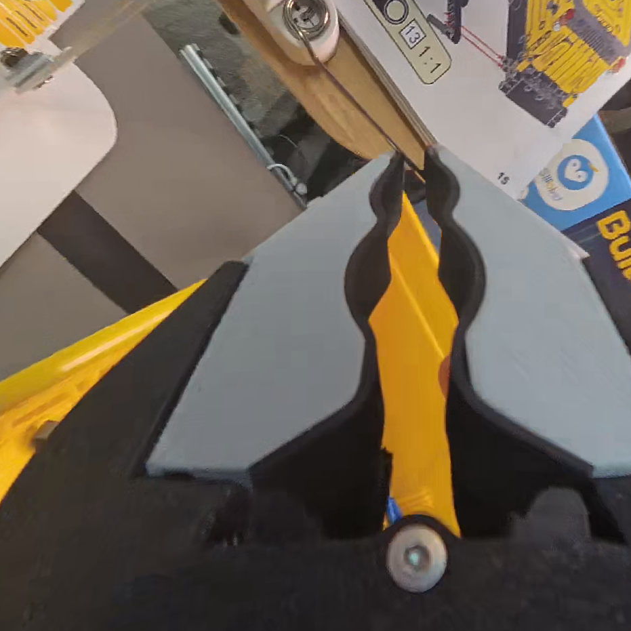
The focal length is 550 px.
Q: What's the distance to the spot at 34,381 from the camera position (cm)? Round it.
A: About 12 cm.
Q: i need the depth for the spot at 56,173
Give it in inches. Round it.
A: About 10 in.
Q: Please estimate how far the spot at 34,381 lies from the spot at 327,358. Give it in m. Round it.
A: About 0.07 m.
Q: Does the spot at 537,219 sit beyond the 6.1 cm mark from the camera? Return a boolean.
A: True
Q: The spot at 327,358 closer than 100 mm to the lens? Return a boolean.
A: True
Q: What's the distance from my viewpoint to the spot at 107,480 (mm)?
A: About 73 mm.
